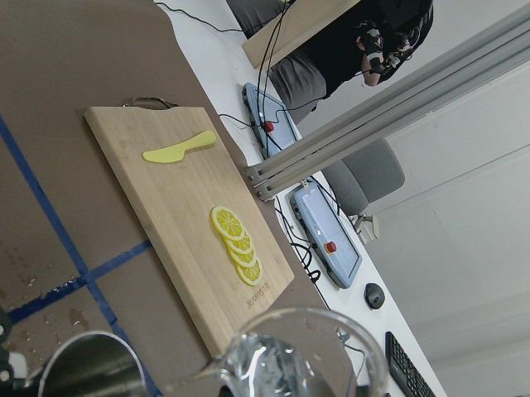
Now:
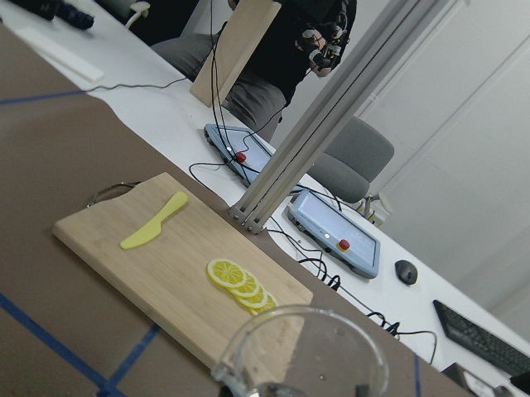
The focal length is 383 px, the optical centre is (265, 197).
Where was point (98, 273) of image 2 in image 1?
[112, 171]
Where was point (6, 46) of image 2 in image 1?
out of view
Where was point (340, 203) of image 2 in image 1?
[340, 208]
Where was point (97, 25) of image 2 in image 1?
out of view
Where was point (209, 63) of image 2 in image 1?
[272, 25]
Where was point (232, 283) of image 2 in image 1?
[230, 234]
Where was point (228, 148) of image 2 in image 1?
[261, 114]
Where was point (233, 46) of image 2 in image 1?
[303, 19]
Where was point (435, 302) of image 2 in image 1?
[388, 333]
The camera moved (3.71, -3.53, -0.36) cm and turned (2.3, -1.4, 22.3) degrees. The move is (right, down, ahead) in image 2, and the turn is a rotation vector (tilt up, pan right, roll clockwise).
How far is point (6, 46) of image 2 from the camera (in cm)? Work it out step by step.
Match in image 1: out of view, so can't triangulate
Depth by eye ≈ 69.8 cm
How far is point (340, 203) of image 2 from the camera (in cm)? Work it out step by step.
Match in image 1: (340, 208)
Lens distortion: small
Corrected for the turn = (340, 208) rotated by (-2.3, 1.4, -22.3) degrees = (351, 192)
Parallax in x = 351 − 340 = 11 px
Pixels from centre = 351 − 265 = 86 px
Depth = (focal length × move right − pixels from centre × move ahead) / parallax = (383 × 3.71 − 86 × (-0.36)) / 11 = (1420.93 − (-30.96)) / 11 = 1451.89 / 11 = 132.0 cm
